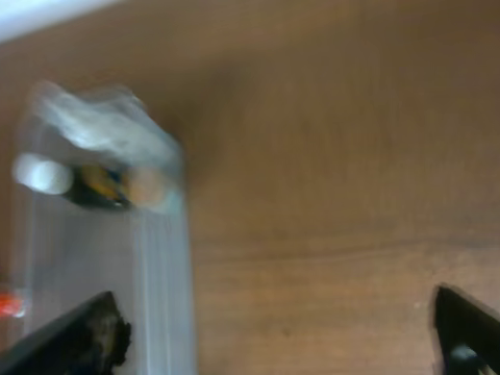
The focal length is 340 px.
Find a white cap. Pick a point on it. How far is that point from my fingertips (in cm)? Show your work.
Where the fingertips would meet: at (261, 310), depth ≈ 9.5 cm
White cap: at (40, 173), depth ≈ 31.0 cm
Forward = object depth − fingertip depth = 31.0 − 9.5 = 21.5 cm
Right of the fingertips ≈ -20.5 cm
Down from the fingertips ≈ -4.7 cm
Total distance = √(forward² + right² + down²) = √(21.5² + (-20.5)² + (-4.7)²) = 30.1 cm
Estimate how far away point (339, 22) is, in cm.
38.7
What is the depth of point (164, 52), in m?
0.44
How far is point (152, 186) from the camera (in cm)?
33.1
